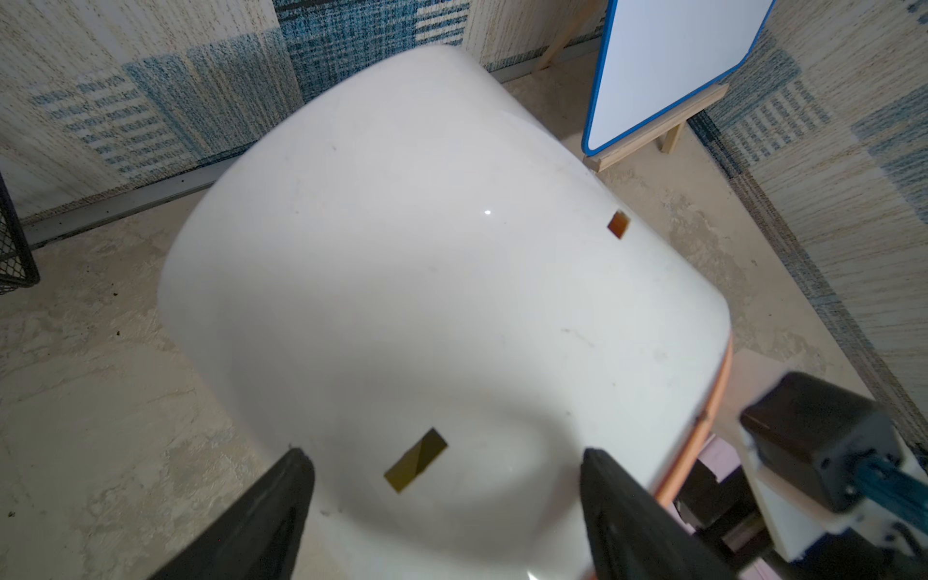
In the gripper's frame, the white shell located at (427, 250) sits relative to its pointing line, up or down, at 1.8 inches up.
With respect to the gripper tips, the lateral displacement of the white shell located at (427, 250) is 0.3 inches left.
